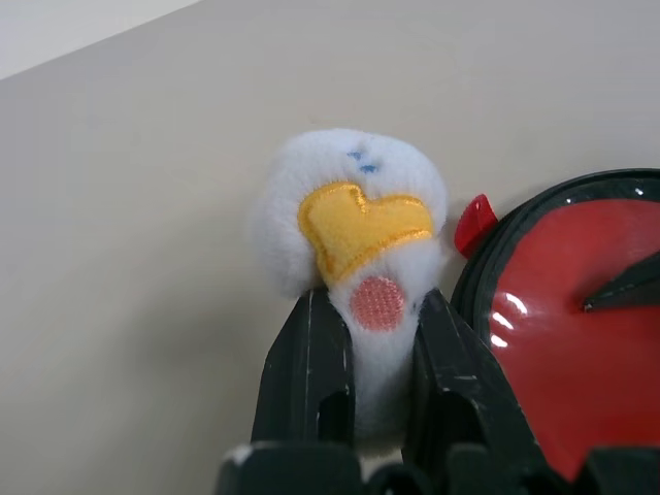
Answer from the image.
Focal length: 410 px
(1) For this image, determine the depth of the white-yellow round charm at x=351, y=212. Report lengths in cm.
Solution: roughly 7.9 cm
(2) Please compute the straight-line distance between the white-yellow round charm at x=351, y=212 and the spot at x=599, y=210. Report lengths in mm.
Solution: roughly 151 mm
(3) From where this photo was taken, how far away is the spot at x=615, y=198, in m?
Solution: roughly 0.181 m
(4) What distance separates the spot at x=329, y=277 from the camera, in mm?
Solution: roughly 77 mm
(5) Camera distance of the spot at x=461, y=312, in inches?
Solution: roughly 5.8 in
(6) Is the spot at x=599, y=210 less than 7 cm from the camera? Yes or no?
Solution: no
